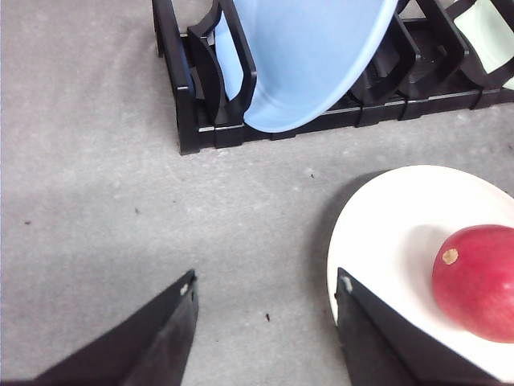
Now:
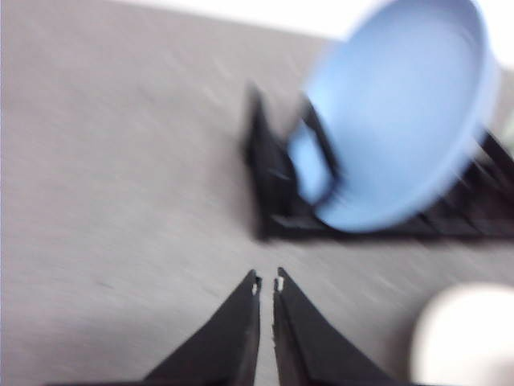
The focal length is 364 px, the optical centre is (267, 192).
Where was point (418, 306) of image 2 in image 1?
[345, 191]
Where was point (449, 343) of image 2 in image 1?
[368, 225]
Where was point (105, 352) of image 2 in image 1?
[40, 287]
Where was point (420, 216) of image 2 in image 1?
[349, 95]
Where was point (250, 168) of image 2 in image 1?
[165, 63]
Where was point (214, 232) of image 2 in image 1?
[134, 148]
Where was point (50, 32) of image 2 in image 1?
out of view
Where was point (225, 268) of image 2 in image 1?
[149, 186]
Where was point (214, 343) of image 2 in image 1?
on the gripper
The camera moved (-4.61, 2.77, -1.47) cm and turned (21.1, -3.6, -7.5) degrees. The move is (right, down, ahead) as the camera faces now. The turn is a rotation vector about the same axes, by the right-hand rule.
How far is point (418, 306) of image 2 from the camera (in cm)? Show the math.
Same point in image 1: (345, 191)
Lens distortion: small
With the camera's turn undone = (345, 191) rotated by (-21.1, 3.6, 7.5) degrees = (367, 345)
Shift in x = 367 - 418 = -51 px
Pixels from centre = 367 - 267 = 100 px
Depth = (focal length * move right - pixels from centre * move ahead) / shift = (364 * (-4.61) - 100 * (-1.47)) / (-51) = (-1678.04 - (-147)) / (-51) = -1531.04 / (-51) = 30.0 cm
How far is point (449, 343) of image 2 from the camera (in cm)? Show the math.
Same point in image 1: (368, 225)
Lens distortion: small
With the camera's turn undone = (368, 225) rotated by (-21.1, 3.6, 7.5) degrees = (391, 391)
Shift in x = 391 - 449 = -58 px
Pixels from centre = 391 - 267 = 124 px
Depth = (focal length * move right - pixels from centre * move ahead) / shift = (364 * (-4.61) - 124 * (-1.47)) / (-58) = (-1678.04 - (-182.28)) / (-58) = -1495.76 / (-58) = 25.8 cm
